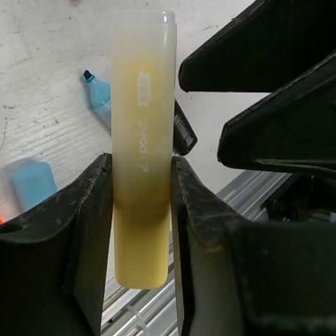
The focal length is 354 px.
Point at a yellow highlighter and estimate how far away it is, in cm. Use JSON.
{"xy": [142, 121], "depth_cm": 12.9}
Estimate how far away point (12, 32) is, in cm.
22.0
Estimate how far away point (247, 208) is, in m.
0.396
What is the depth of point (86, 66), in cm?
25.4
